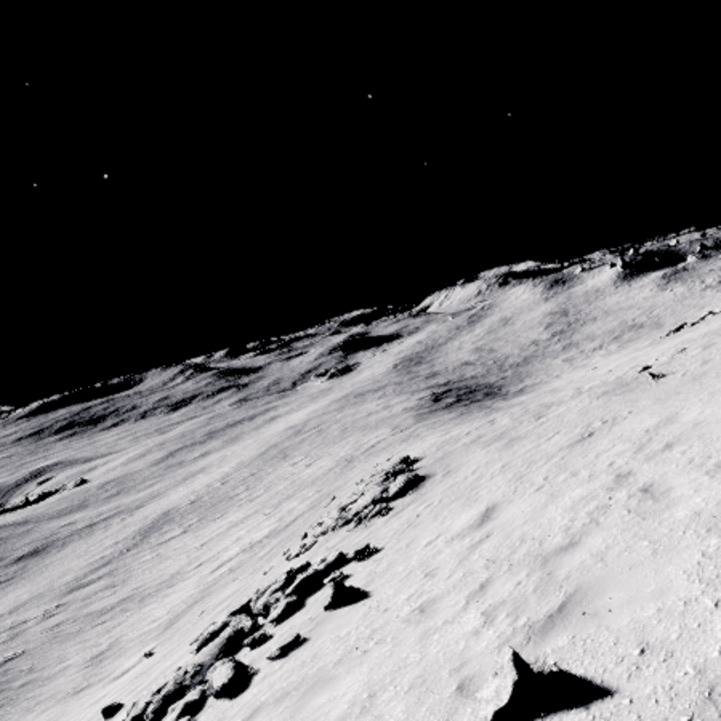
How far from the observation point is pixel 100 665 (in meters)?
20.9

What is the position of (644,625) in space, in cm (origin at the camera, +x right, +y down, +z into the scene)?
(288, 270, 470)

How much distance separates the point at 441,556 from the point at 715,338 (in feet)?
59.5

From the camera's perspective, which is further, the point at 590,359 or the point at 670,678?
the point at 590,359

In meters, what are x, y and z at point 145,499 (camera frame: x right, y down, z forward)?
(-25.45, 16.94, 61.39)

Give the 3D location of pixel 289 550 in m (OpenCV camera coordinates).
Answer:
(-3.07, 8.41, 21.78)

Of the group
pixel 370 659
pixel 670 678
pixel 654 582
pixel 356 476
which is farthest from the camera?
pixel 356 476

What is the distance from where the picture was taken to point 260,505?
35.9m

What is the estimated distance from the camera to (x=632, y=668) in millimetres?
4234

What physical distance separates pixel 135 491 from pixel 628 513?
7439 centimetres

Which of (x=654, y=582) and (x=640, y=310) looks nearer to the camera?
(x=654, y=582)

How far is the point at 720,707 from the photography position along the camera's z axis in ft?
11.1

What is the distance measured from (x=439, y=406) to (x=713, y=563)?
4152 centimetres

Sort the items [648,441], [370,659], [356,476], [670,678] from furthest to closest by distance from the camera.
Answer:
[356,476] > [648,441] > [370,659] > [670,678]

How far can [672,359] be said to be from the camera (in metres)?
21.5

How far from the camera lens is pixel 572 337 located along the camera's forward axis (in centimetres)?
7673

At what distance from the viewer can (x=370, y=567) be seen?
12124 mm

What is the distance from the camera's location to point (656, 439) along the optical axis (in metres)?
10.6

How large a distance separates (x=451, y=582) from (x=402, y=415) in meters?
37.3

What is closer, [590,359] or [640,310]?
[590,359]

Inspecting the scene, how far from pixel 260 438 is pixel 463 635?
71862 mm

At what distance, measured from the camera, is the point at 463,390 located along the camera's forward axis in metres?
56.5

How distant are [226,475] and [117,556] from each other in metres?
15.1
